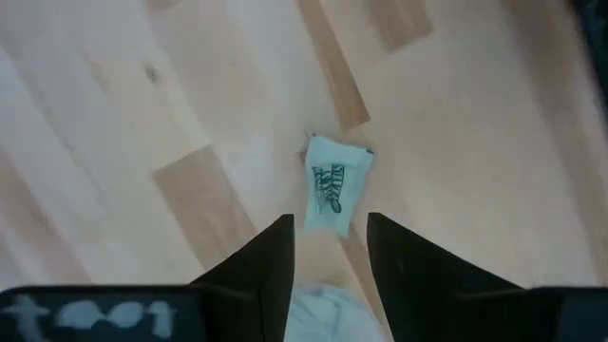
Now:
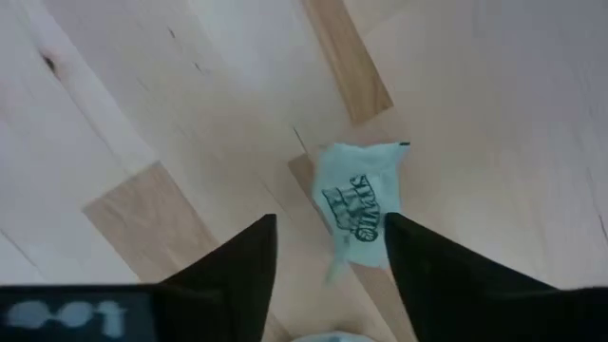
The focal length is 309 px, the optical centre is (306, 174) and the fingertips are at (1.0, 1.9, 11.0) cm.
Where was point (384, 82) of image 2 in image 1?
[365, 105]
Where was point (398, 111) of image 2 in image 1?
[374, 124]
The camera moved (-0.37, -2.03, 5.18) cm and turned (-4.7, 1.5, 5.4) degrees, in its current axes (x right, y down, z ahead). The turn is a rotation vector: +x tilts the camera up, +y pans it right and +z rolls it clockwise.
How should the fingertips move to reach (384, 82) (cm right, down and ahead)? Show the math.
Same point in image 1: (365, 105)
Lens distortion: small
With the camera's turn undone = (365, 105) rotated by (4.7, -1.5, -5.4) degrees = (350, 73)
Disparity in x = 350 − 384 = -34 px
Pixels from centre = 350 − 306 = 44 px
Depth = (focal length × move right − pixels from centre × move ahead) / disparity = (309 × (-0.37) − 44 × 5.18) / (-34) = (-114.33 − 227.92) / (-34) = -342.25 / (-34) = 10.1 cm
Right of the camera = (x − centre x) × depth / focal length = (384 − 306) × 10.1 / 309 = 2.5 cm
Down from the camera = (y − centre y) × depth / focal length = (82 − 174) × 10.1 / 309 = -3.0 cm
Offset = (right, down, depth) − fingertips = (2.5, -3.0, 10.1) − (1.0, 1.9, 11.0) = (1.5, -4.9, -0.9) cm
Between the fingers? no
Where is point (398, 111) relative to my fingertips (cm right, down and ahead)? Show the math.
Same point in image 1: (374, 124)
Lens distortion: small
With the camera's turn undone = (374, 124) rotated by (4.7, -1.5, -5.4) degrees = (360, 92)
Disparity in x = 360 − 398 = -38 px
Pixels from centre = 360 − 306 = 54 px
Depth = (focal length × move right − pixels from centre × move ahead) / disparity = (309 × (-0.37) − 54 × 5.18) / (-38) = (-114.33 − 279.72) / (-38) = -394.05 / (-38) = 10.4 cm
Right of the camera = (x − centre x) × depth / focal length = (398 − 306) × 10.4 / 309 = 3.1 cm
Down from the camera = (y − centre y) × depth / focal length = (111 − 174) × 10.4 / 309 = -2.1 cm
Offset = (right, down, depth) − fingertips = (3.1, -2.1, 10.4) − (1.0, 1.9, 11.0) = (2.1, -4.0, -0.6) cm
Between the fingers? no
